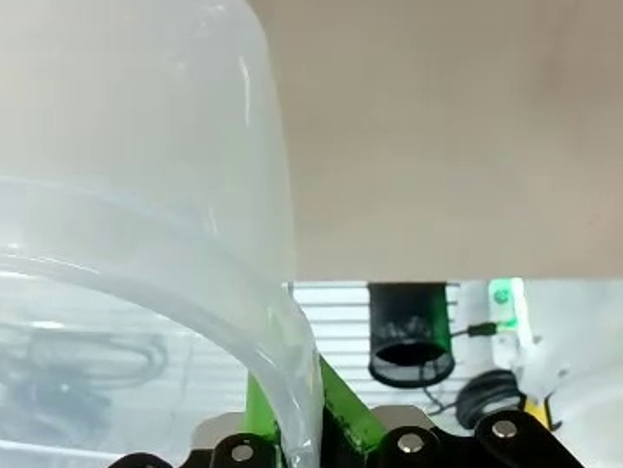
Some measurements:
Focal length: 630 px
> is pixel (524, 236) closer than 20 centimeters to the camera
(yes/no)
no
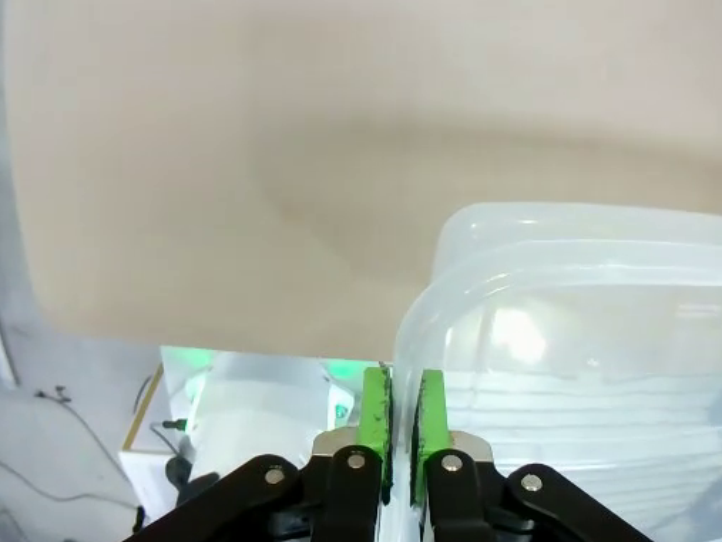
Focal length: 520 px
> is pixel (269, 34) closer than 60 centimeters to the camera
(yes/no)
yes
